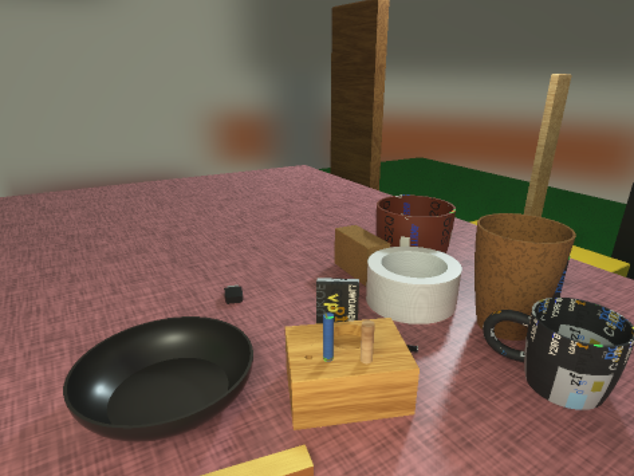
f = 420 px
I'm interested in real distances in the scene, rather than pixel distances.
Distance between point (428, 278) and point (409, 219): 4 inches
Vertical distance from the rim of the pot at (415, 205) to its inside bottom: 3 inches
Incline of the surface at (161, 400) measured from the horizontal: 0 deg
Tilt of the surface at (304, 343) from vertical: 90 deg
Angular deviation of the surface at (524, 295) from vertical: 8 deg
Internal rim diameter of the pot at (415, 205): 4 inches
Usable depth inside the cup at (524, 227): 4 inches
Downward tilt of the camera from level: 21 deg
